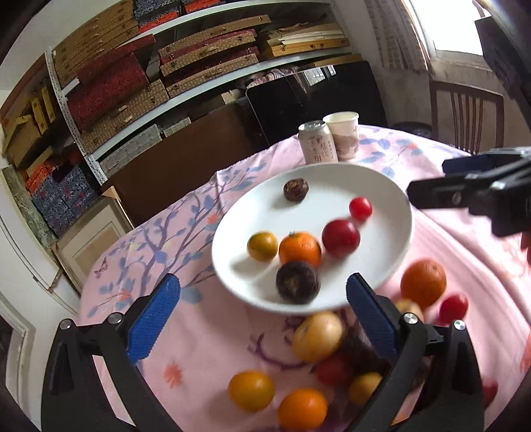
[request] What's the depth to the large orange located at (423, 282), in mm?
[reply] Estimated at 120 mm.
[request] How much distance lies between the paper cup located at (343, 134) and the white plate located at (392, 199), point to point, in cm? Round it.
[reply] Roughly 18 cm.
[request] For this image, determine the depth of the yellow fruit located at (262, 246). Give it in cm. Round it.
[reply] Approximately 23 cm.
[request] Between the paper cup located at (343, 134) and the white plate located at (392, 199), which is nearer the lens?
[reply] The white plate, by the look of it.
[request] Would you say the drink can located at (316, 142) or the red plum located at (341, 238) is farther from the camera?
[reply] The drink can, I'd say.
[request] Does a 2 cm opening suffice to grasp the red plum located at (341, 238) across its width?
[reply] no
